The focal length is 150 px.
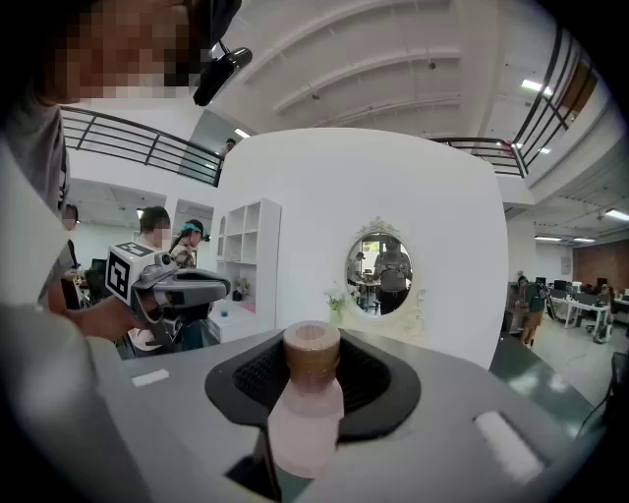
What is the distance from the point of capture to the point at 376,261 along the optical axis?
1.054 m

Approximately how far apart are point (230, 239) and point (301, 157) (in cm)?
137.9

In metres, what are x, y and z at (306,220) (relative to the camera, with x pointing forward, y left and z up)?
(1.440, 0.092, 0.326)

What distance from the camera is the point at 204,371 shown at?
0.045 meters

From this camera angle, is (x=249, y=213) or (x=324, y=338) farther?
(x=249, y=213)

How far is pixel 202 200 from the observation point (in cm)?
281.2

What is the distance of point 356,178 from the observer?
3.864 feet

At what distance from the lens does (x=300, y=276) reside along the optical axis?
1431mm

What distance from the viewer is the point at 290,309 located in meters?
1.468

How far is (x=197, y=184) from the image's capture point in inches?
105.44

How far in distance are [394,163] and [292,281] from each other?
55.96 inches

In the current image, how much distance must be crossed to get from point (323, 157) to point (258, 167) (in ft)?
3.955

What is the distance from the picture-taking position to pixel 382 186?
3.452 ft

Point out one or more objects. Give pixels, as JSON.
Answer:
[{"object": "small bottle", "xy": [309, 399]}]

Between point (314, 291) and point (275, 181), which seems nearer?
point (314, 291)

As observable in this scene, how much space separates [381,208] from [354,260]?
45.5 cm

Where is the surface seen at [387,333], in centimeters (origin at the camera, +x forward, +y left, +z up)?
(94.5, -52.7, -58.4)

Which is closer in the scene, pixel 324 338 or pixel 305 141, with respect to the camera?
pixel 324 338
